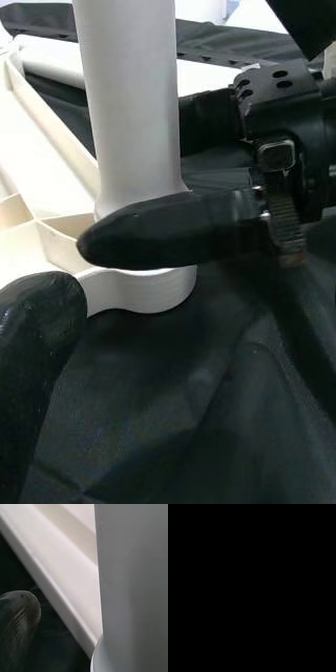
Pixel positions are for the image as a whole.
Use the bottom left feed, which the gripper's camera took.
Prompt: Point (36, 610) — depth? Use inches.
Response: Roughly 3.6 inches.

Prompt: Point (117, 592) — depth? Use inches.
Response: Roughly 2.4 inches.

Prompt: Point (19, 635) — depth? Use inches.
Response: Roughly 3.0 inches.

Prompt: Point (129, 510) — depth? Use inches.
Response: Roughly 2.1 inches.

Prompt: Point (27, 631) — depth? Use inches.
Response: Roughly 3.2 inches.

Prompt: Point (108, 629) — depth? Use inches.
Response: Roughly 2.8 inches.

